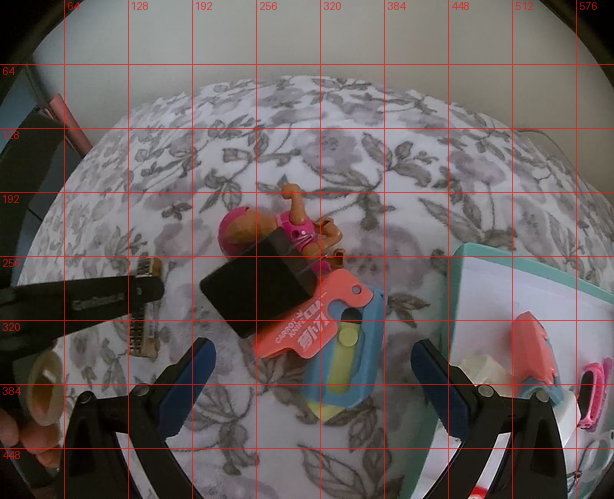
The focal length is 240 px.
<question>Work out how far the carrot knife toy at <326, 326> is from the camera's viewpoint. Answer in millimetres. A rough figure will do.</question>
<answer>Its depth is about 121 millimetres.</answer>
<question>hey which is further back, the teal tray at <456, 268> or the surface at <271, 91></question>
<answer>The surface at <271, 91> is farther.</answer>
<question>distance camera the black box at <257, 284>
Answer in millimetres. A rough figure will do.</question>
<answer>Roughly 112 millimetres from the viewpoint.</answer>
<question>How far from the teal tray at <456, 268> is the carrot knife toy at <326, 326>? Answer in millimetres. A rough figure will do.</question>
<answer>Approximately 82 millimetres.</answer>
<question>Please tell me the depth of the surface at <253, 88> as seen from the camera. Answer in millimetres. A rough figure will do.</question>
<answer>295 millimetres.</answer>
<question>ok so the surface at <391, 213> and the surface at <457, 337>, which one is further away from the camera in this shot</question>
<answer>The surface at <391, 213> is deeper.</answer>
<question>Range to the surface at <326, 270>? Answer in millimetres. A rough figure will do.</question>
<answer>Approximately 140 millimetres.</answer>
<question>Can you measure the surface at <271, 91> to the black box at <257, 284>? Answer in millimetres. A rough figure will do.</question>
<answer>roughly 323 millimetres</answer>
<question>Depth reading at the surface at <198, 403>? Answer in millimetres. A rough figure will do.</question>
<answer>It's roughly 127 millimetres from the lens.</answer>
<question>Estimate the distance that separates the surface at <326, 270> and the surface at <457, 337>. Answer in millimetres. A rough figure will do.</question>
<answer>The distance is about 94 millimetres.</answer>
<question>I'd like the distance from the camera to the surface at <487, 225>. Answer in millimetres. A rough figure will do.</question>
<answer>The depth is 152 millimetres.</answer>
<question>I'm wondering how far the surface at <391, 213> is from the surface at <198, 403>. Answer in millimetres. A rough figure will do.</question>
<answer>~190 millimetres</answer>
